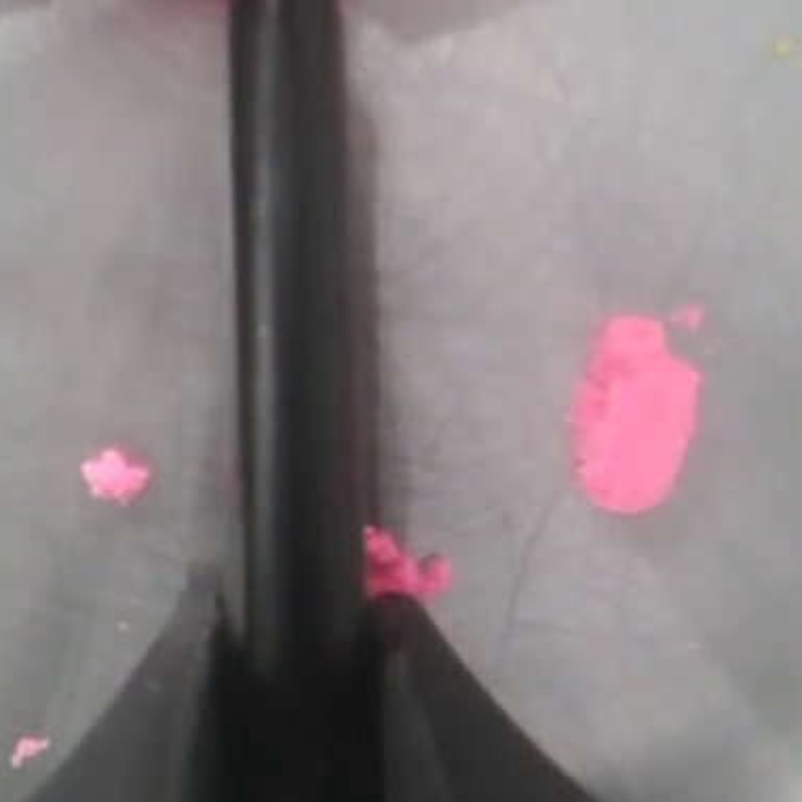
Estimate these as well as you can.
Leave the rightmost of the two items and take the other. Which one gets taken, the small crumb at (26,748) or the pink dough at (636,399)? the small crumb
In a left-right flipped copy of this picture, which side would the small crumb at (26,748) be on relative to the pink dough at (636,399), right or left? right
